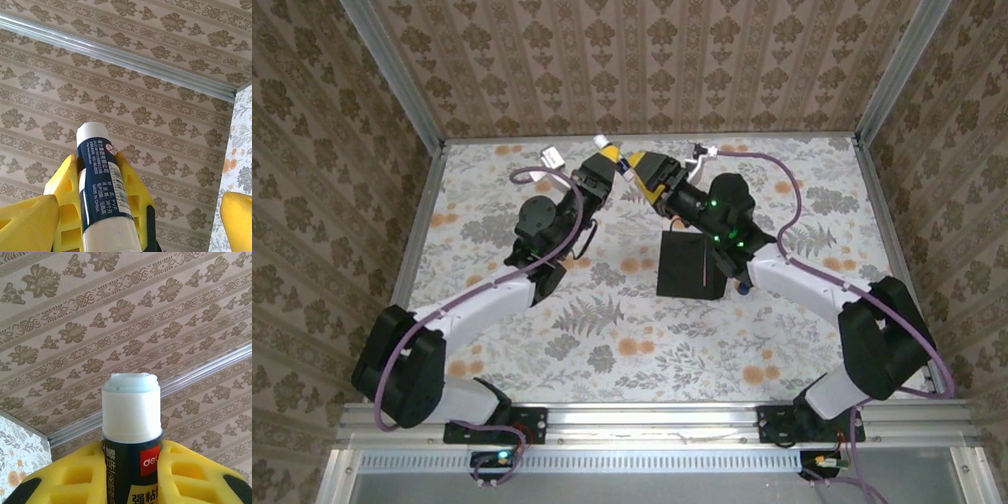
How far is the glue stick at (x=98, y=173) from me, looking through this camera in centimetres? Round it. 11cm
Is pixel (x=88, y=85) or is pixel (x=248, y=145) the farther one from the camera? pixel (x=88, y=85)
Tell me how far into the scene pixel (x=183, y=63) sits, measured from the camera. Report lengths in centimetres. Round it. 70cm
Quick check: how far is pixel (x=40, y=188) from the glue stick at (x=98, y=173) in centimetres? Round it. 62cm
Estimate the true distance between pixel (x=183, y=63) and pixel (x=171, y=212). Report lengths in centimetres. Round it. 50cm
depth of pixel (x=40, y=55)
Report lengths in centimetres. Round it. 74cm
